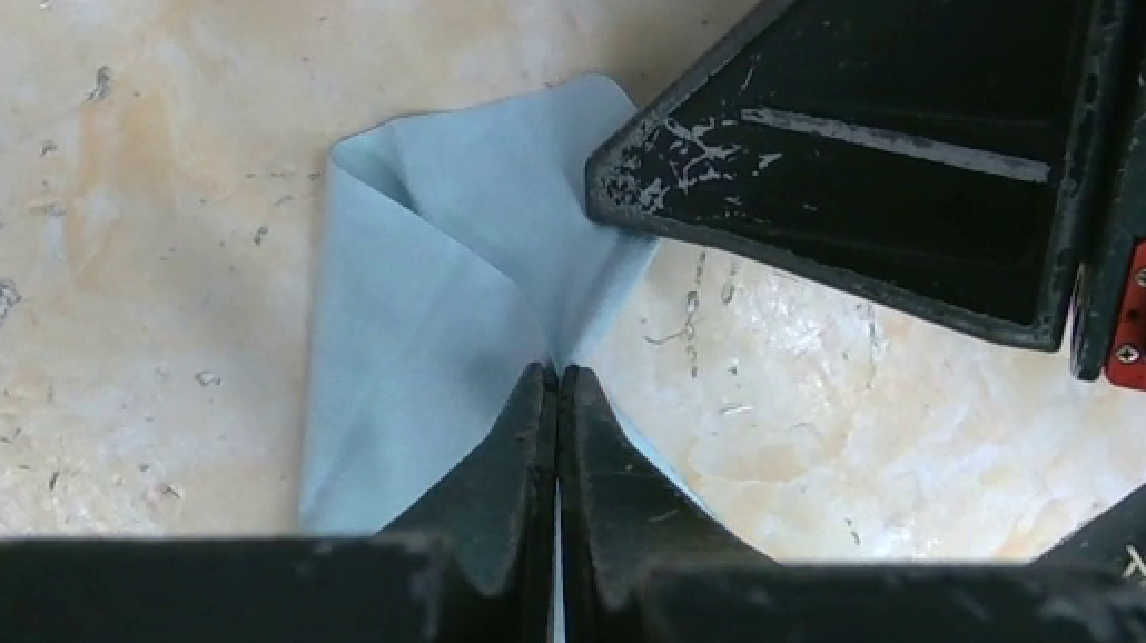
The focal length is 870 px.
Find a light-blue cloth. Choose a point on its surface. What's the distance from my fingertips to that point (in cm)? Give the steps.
Where the fingertips would meet: at (561, 391), depth ≈ 14.9 cm
Light-blue cloth: at (468, 272), depth ≈ 16.4 cm
Forward = object depth − fingertip depth = 16.4 − 14.9 = 1.5 cm
Right of the fingertips ≈ -1.8 cm
Down from the fingertips ≈ -2.0 cm
Distance = √(forward² + right² + down²) = √(1.5² + (-1.8)² + (-2.0)²) = 3.1 cm
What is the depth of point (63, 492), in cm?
15.9
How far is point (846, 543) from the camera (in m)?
0.188
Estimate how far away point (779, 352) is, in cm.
18.1
